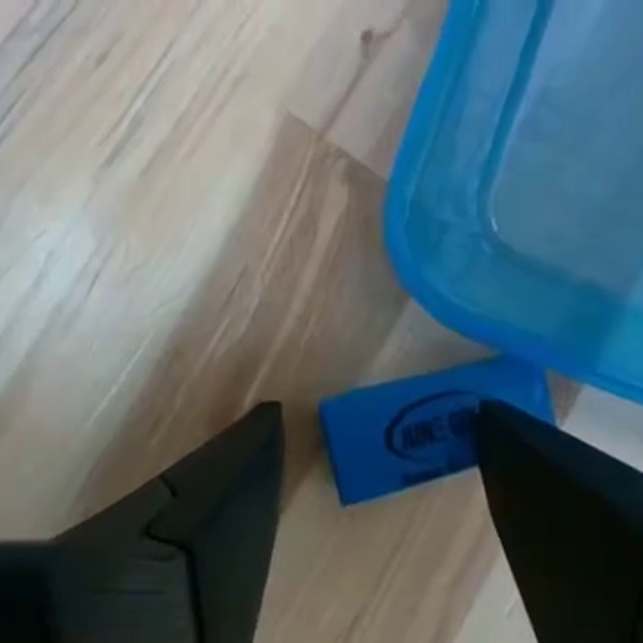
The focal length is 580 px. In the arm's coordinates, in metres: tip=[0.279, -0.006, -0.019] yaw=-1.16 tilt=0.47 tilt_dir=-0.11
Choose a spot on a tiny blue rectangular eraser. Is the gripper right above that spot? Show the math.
Tiny blue rectangular eraser: at (433, 429)
Where the gripper would land: (375, 428)
Offset right in the picture: about 0.009 m
Offset up in the picture: about 0.000 m
Picture right, in the arm's axes = (cos(yaw), sin(yaw)) = (cos(-1.16), sin(-1.16)) = (0.399, -0.917)
Picture up, in the arm's axes = (-sin(yaw), cos(yaw)) = (0.917, 0.399)
Move = offset right * picture right + offset up * picture up = 0.009 * (0.399, -0.917) + 0.000 * (0.917, 0.399) = (0.004, -0.008) m
Target = tip + move = (0.279, -0.006) + (0.004, -0.008) = (0.283, -0.014) m
Distance to move = sqrt(0.004^2 + (-0.008)^2) = 0.009 m
Lined up (within 0.02 m)? 0.009 < 0.02, so yes
